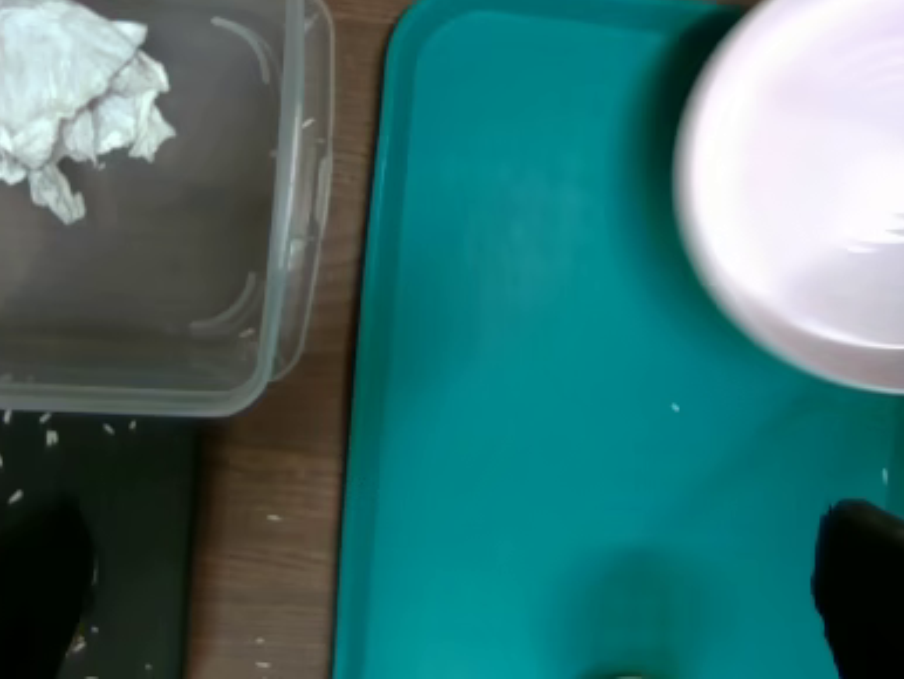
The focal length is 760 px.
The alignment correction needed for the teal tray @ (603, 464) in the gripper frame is 7.5 cm right and 19.2 cm down.
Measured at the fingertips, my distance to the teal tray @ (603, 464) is 30.9 cm.
